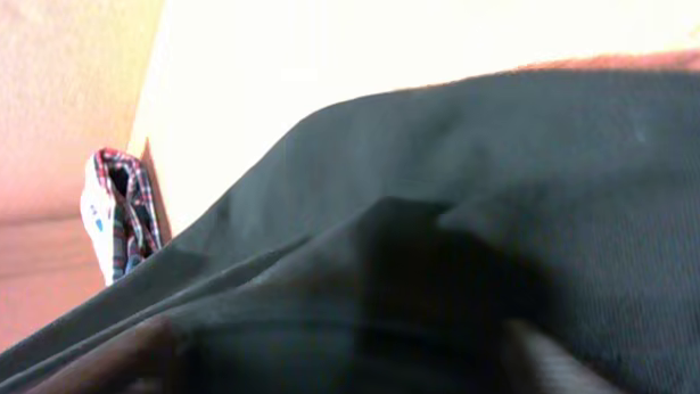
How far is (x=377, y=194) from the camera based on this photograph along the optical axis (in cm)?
15.3

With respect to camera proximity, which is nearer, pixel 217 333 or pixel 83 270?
pixel 217 333

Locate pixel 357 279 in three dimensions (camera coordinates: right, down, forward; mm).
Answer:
(3, 26, 115)

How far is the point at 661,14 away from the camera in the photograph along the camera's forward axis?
0.096 meters

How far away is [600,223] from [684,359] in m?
0.034

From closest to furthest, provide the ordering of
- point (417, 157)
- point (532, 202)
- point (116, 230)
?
point (532, 202) → point (417, 157) → point (116, 230)

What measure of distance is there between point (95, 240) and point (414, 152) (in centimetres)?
58.4

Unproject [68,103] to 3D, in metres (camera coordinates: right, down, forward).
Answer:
(-0.377, -0.126, 0.491)

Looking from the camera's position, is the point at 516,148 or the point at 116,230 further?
the point at 116,230

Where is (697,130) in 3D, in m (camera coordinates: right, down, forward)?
(0.080, -0.015, 0.084)

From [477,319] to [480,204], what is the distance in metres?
0.036

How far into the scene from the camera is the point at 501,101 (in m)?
0.117

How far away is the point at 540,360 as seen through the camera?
0.074m

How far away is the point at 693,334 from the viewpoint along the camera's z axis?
82 mm

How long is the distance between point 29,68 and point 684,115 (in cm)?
57.3

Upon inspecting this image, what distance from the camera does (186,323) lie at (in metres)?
0.089

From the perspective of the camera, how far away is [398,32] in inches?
6.38

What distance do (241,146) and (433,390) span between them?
0.238 meters

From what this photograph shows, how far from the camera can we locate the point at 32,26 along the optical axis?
37.7 centimetres

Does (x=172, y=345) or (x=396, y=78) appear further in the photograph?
(x=396, y=78)

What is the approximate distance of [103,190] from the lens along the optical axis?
48.2 cm

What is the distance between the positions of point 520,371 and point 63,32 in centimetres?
51.3

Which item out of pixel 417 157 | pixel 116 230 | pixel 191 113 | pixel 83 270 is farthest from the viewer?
pixel 83 270
